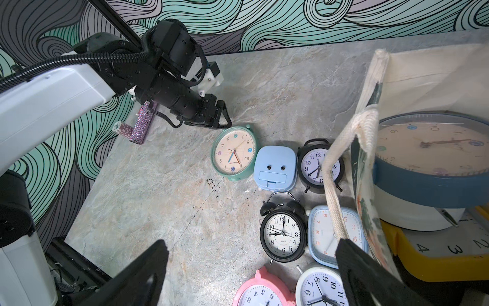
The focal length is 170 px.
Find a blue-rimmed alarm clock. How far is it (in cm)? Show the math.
Position in the image: (274, 173)
Edge pixels: (274, 191), (275, 145)
Apparent span = sqrt((275 - 274)**2 + (191 - 145)**2) = 46 px
Real span ~ 9.2 cm
Depth = focal length * real span / apparent span = 170 * 9.2 / 46 = 34.0 cm
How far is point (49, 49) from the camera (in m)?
0.505
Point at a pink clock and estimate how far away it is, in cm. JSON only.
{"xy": [263, 290], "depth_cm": 29.2}
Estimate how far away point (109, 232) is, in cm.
49.1
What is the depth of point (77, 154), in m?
0.601
